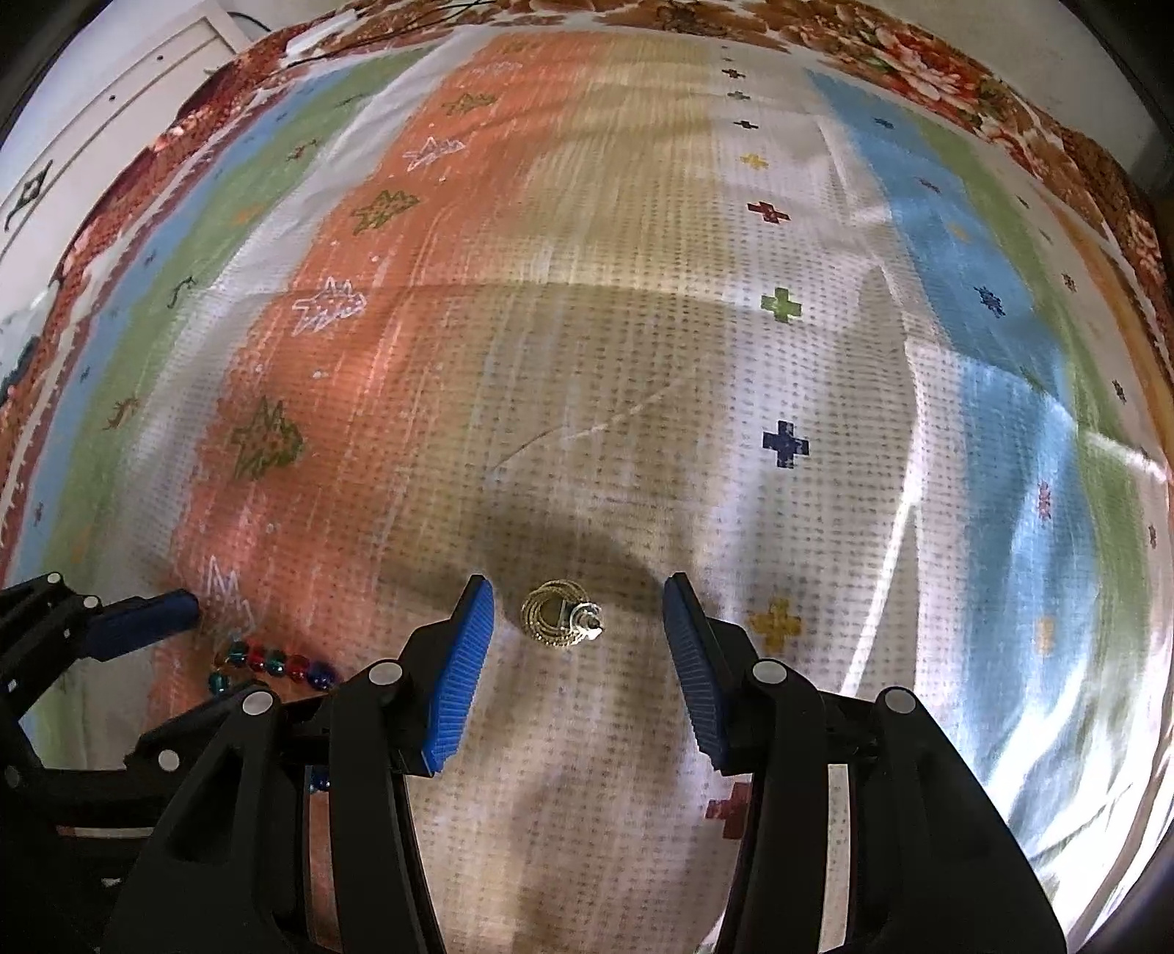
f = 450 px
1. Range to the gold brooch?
approximately 11.8 cm
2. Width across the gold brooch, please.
approximately 2.2 cm
